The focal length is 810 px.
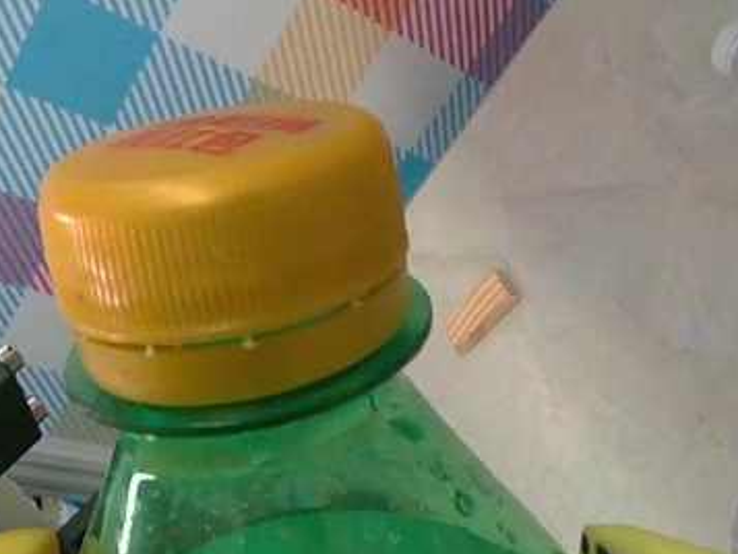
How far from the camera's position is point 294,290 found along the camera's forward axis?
0.070m

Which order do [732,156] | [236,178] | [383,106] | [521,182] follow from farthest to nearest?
[383,106], [521,182], [732,156], [236,178]

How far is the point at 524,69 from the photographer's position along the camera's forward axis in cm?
65.8

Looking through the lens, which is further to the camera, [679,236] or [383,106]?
[383,106]

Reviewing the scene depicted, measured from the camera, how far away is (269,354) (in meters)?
0.071

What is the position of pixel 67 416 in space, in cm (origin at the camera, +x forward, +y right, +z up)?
(79.6, -30.3, -14.0)

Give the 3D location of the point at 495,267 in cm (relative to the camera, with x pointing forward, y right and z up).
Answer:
(62.3, 9.4, 0.7)

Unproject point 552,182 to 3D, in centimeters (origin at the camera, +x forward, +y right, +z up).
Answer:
(60.2, 13.3, 6.9)

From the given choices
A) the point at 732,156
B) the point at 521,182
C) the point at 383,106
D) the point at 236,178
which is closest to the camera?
the point at 236,178

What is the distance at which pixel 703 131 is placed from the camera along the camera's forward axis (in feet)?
1.696

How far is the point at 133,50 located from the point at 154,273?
1.930ft

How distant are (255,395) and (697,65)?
53.2 cm

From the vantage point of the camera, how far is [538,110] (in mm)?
633

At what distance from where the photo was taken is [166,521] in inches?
2.97

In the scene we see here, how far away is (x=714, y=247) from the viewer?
0.491 m

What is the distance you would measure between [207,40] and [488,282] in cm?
28.4

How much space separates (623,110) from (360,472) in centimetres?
54.0

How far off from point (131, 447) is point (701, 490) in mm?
442

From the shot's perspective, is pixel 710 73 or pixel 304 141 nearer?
pixel 304 141

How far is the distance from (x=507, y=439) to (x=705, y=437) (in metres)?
0.140

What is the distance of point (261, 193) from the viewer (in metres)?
0.067

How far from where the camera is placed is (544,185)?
0.606 metres

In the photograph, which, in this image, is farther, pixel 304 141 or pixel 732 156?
pixel 732 156
